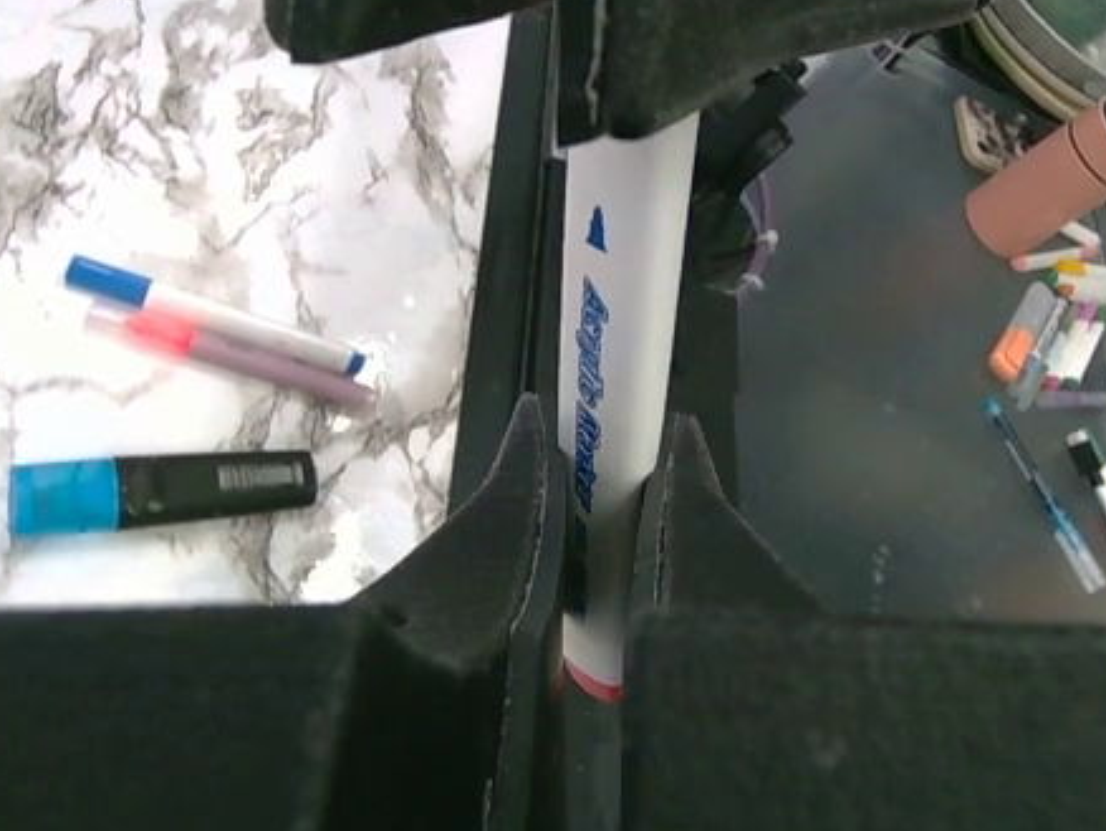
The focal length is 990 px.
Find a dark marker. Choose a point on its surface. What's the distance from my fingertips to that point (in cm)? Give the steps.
Where the fingertips would meet: pixel (618, 427), depth: about 14.9 cm
Dark marker: pixel (157, 491), depth: about 36.2 cm
Ahead = object depth - fingertip depth = 36.2 - 14.9 = 21.3 cm
Right of the fingertips: about -17.9 cm
Down from the fingertips: about 5.1 cm
Distance = sqrt(ahead^2 + right^2 + down^2) = sqrt(21.3^2 + (-17.9)^2 + 5.1^2) = 28.3 cm
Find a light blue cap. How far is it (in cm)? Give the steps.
Position in the image: (56, 498)
Edges: (61, 462), (66, 532)
Size in the image = sqrt((66 - 61)^2 + (532 - 462)^2) = 70 px
True size: about 2.5 cm
Depth = focal length * true size / size in the image = 990 * 2.5 / 70 = 35.4 cm
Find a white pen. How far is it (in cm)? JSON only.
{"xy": [112, 284], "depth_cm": 39.5}
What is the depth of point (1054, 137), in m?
0.740
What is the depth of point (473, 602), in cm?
7.6
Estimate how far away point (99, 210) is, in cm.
41.6
